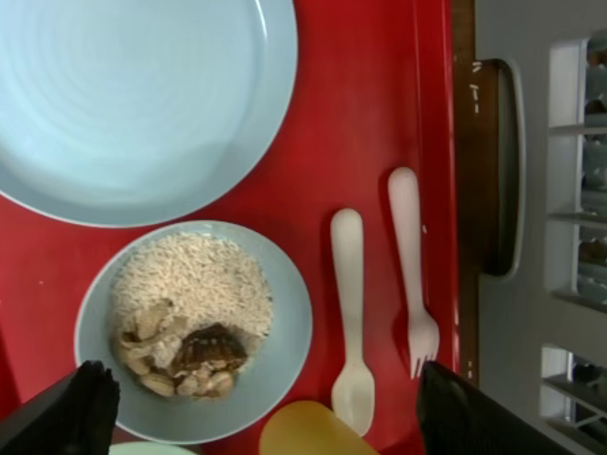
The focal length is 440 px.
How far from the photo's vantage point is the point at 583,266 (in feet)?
0.93

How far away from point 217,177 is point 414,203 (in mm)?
133

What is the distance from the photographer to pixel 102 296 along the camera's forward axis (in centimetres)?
22.7

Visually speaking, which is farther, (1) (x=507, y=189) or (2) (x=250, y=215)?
(1) (x=507, y=189)

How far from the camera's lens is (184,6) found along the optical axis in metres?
0.23

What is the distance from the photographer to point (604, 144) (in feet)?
0.88

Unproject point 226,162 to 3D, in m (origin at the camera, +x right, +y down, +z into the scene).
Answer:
(-0.043, -0.036, 0.242)

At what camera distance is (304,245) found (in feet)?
0.92

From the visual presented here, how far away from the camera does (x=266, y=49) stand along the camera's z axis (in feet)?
0.78

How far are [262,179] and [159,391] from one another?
13.4 cm

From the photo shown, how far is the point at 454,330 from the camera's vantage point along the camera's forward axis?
32.0cm

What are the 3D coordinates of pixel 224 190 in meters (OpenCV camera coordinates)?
(-0.042, -0.020, 0.233)

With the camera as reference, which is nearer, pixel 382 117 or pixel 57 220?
pixel 57 220

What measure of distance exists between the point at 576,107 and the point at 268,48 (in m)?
0.18

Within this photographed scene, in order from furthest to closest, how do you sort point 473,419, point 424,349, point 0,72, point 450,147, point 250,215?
1. point 424,349
2. point 450,147
3. point 250,215
4. point 0,72
5. point 473,419

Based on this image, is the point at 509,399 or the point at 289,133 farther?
the point at 509,399

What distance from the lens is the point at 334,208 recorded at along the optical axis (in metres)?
0.28

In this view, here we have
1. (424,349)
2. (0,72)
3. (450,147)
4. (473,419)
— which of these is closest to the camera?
(473,419)

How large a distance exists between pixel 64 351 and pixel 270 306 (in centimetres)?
12.0

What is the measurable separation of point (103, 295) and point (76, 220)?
44 millimetres

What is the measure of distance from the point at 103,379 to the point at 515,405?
335 millimetres

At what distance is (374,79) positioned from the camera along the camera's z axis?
0.28 metres

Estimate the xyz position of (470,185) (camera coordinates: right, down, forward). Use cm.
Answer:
(11.8, -3.0, 32.3)
